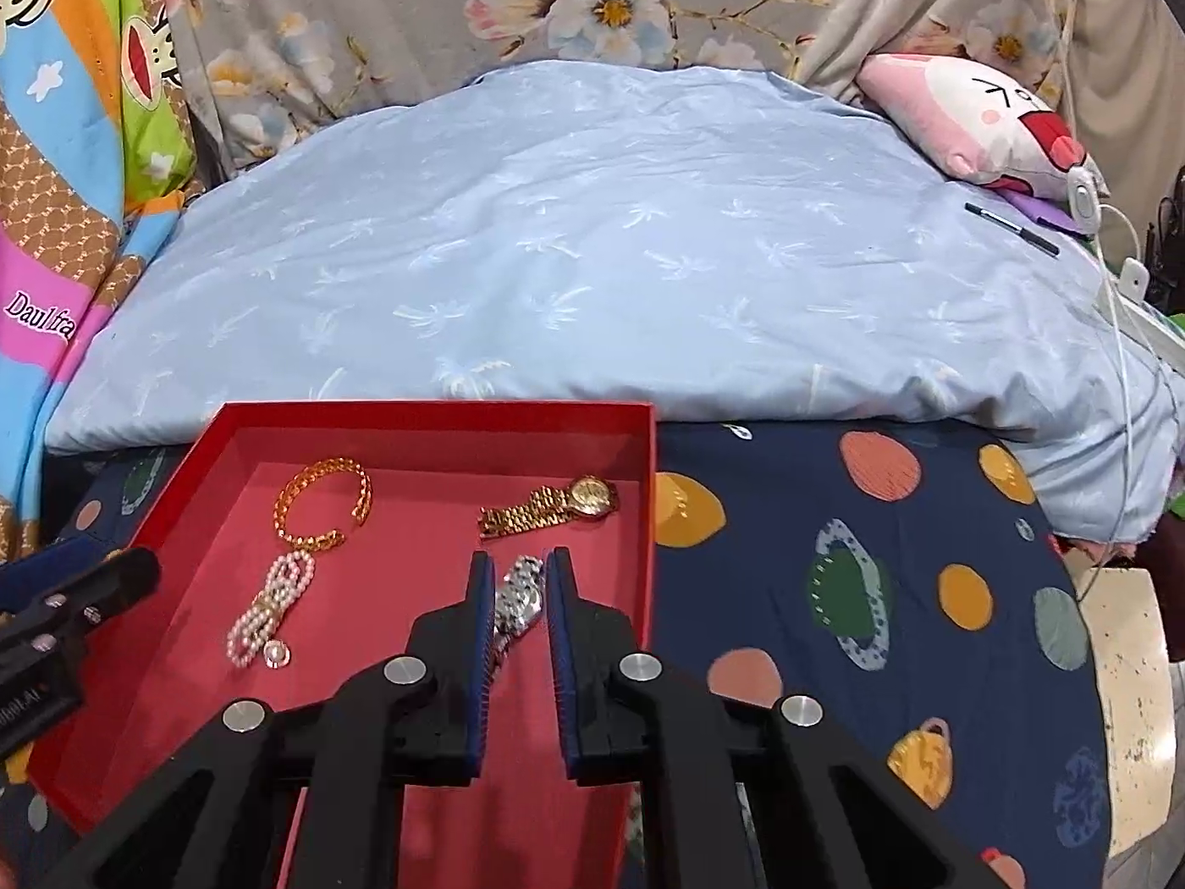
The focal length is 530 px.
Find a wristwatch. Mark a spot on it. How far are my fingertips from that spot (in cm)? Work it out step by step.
Where the fingertips would meet: at (523, 585), depth ≈ 12.9 cm
Wristwatch: at (589, 499), depth ≈ 23.8 cm
Forward = object depth - fingertip depth = 23.8 - 12.9 = 10.9 cm
Right of the fingertips ≈ 3.1 cm
Down from the fingertips ≈ -1.0 cm
Total distance = √(forward² + right² + down²) = √(10.9² + 3.1² + (-1.0)²) = 11.4 cm
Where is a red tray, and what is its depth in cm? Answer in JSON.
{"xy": [509, 865], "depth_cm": 13.8}
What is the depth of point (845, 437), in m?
0.234
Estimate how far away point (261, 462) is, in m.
0.295
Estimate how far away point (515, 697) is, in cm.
18.4
